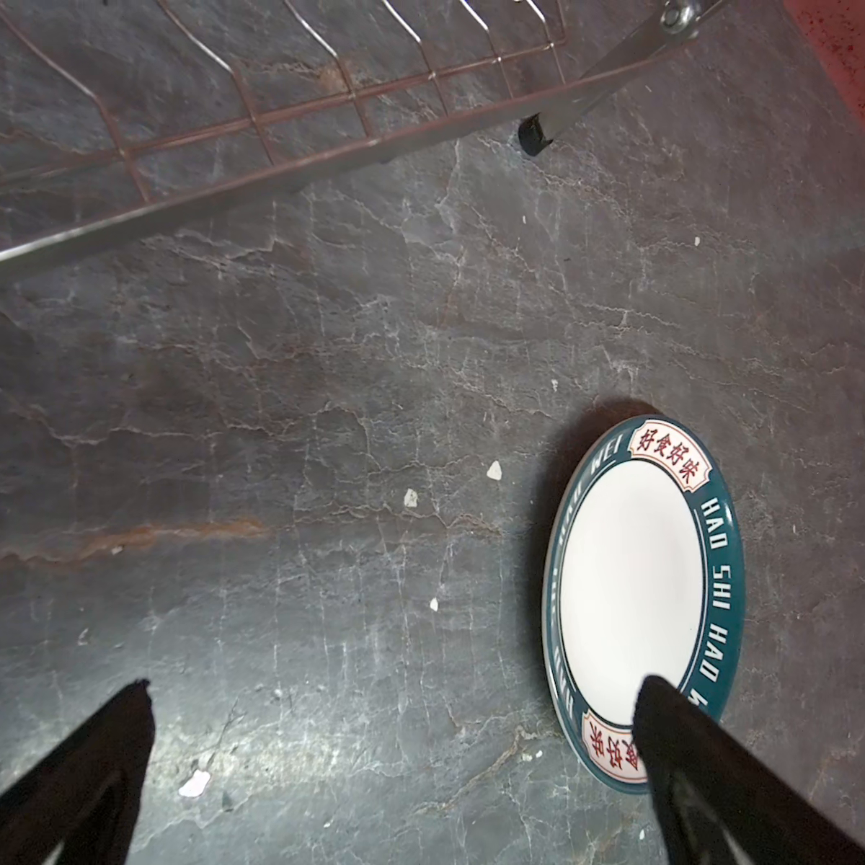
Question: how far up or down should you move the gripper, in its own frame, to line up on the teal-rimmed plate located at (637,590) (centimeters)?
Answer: down: 10.9 cm

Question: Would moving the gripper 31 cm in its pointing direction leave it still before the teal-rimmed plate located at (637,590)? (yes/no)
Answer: no

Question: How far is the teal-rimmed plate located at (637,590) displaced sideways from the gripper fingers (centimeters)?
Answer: right: 13.9 cm

